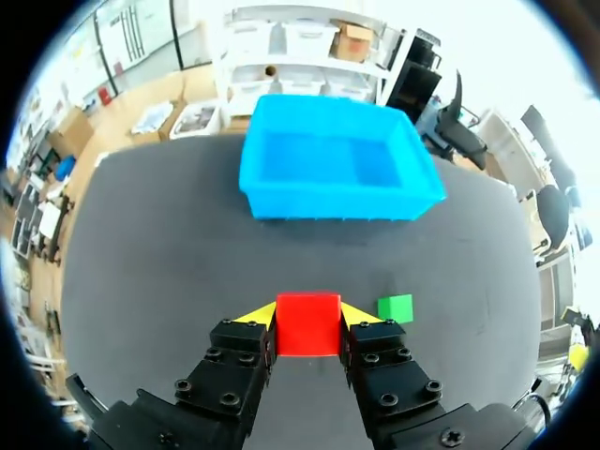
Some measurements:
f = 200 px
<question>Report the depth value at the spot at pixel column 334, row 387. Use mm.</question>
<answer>Roughly 165 millimeters from the viewpoint.</answer>
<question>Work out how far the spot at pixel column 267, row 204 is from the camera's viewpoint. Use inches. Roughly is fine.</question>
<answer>Close to 8 inches.</answer>
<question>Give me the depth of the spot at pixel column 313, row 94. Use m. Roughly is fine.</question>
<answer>Its depth is about 1.11 meters.</answer>
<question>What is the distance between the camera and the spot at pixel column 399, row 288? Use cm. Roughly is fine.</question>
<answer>That's 22 centimeters.</answer>
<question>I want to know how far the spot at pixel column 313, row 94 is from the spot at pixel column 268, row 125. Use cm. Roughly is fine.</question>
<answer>Estimated: 113 centimeters.</answer>
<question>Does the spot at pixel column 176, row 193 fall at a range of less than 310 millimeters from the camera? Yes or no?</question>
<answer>Yes.</answer>
